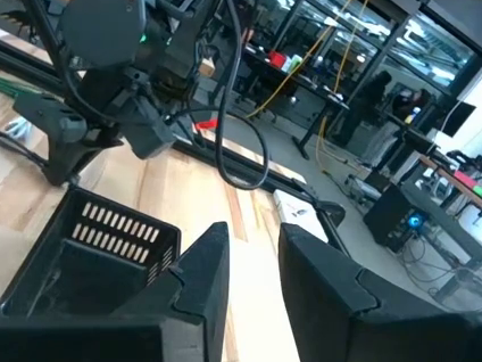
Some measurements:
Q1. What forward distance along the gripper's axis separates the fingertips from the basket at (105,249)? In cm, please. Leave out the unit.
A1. 21.2

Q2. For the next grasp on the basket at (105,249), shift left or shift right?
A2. left

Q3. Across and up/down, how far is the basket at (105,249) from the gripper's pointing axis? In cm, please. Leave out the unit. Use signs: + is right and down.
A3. -12.7, 13.5

